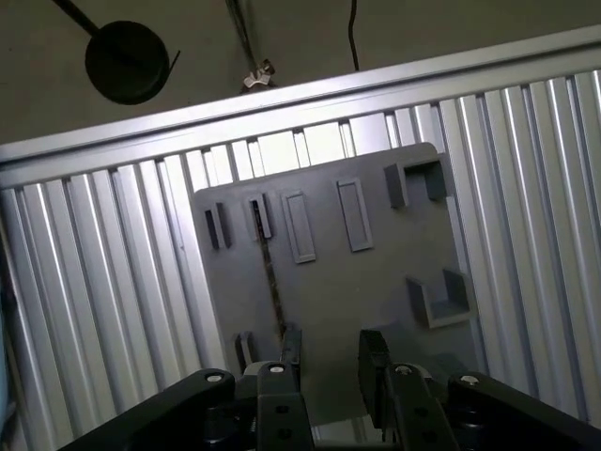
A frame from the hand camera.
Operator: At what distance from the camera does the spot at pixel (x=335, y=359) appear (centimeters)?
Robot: 31.3 centimeters
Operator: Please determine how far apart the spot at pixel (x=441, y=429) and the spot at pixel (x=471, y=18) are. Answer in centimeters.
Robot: 122.7 centimeters
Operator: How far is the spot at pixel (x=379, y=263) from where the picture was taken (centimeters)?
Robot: 31.0 centimeters
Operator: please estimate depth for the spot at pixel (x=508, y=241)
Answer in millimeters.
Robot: 319 millimeters
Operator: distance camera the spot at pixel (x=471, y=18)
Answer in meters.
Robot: 1.030 meters
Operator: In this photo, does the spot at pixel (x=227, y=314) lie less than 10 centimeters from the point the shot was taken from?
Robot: nope
